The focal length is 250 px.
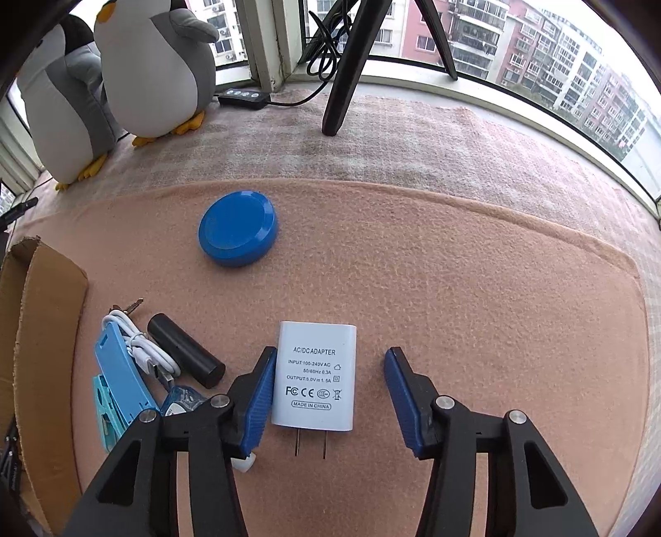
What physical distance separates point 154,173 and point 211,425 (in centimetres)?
23.3

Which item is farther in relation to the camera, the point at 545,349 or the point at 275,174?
the point at 275,174

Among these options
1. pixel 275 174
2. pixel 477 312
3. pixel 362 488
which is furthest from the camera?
pixel 275 174

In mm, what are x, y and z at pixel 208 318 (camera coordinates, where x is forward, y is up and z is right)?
(132, -21, -70)

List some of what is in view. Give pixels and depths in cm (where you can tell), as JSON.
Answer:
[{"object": "white USB cable", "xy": [139, 343]}, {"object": "tripod leg", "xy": [347, 70], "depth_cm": 13.8}, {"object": "blue round lid", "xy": [238, 227], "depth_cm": 13.9}, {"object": "black cylinder", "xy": [186, 350], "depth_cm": 11.0}]

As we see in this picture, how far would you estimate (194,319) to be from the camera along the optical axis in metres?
0.132

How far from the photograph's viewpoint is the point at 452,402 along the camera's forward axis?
0.074 meters

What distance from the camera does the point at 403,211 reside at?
15.4 centimetres

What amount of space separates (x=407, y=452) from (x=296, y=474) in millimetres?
57

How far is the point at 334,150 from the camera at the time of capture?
0.175m

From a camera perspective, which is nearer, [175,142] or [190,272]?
[190,272]

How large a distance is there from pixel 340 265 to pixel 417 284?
0.147ft

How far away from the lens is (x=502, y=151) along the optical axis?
19.1cm

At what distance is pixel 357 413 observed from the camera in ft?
0.375

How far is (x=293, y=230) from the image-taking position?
5.95 inches

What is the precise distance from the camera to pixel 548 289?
0.454ft

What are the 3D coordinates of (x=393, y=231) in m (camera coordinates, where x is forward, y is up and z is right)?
(0.149, 0.030, 0.036)

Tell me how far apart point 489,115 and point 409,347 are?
0.295 metres
